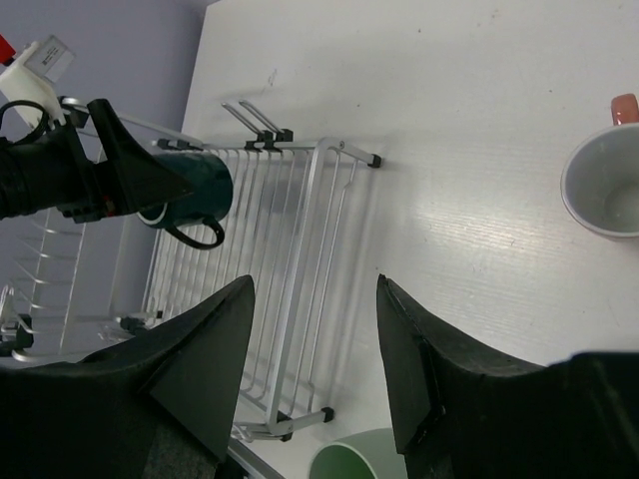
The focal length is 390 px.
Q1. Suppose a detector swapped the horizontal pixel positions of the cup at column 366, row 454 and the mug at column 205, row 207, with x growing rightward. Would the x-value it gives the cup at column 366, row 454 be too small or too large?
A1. too small

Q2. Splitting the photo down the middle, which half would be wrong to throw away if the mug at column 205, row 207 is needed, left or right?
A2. left

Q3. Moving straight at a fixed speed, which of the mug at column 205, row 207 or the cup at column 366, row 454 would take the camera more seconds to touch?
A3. the mug

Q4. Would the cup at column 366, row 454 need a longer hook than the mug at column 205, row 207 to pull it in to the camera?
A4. no

